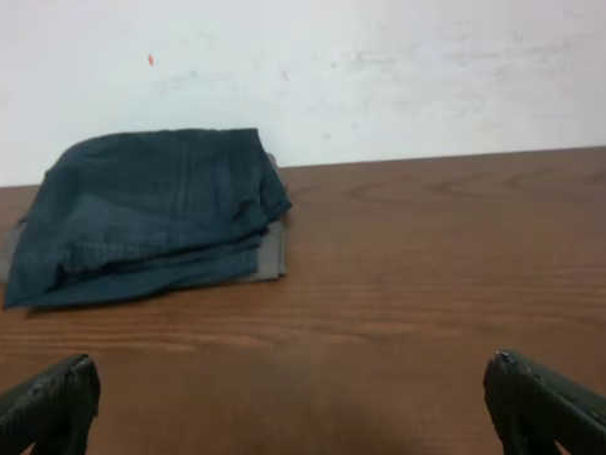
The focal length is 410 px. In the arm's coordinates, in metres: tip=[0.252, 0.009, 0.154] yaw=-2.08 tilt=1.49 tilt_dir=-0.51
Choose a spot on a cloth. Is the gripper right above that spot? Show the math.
Cloth: at (157, 204)
Going straight down, the gripper lands: below the image
Error right in the image ≈ -0.147 m
Error up in the image ≈ 0.313 m
Image right, in the arm's axes = (cos(yaw), sin(yaw)) = (cos(-2.08), sin(-2.08)) = (-0.487, -0.873)
Image up, in the arm's axes = (-sin(yaw), cos(yaw)) = (0.873, -0.487)
Move = error right × image right + error up × image up = -0.147 × (-0.487, -0.873) + 0.313 × (0.873, -0.487) = (0.345, -0.024) m
Goal = tip + move = (0.252, 0.009) + (0.345, -0.024) = (0.597, -0.015) m
Length of the move = √(0.345² + (-0.024)²) = 0.346 m
Lined up (within 0.02 m)? 0.346 ≥ 0.02, so no
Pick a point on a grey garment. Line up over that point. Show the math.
Grey garment: at (272, 267)
Going straight down, the gripper lands: below the image
Error right in the image ≈ -0.027 m
Error up in the image ≈ 0.247 m
Image right, in the arm's axes = (cos(yaw), sin(yaw)) = (cos(-2.08), sin(-2.08)) = (-0.487, -0.873)
Image up, in the arm's axes = (-sin(yaw), cos(yaw)) = (0.873, -0.487)
Move = error right × image right + error up × image up = -0.027 × (-0.487, -0.873) + 0.247 × (0.873, -0.487) = (0.229, -0.097) m
Goal = tip + move = (0.252, 0.009) + (0.229, -0.097) = (0.481, -0.088) m
Length of the move = √(0.229² + (-0.097)²) = 0.249 m
Lined up to begin with (within 0.02 m)? 0.249 ≥ 0.02, so no
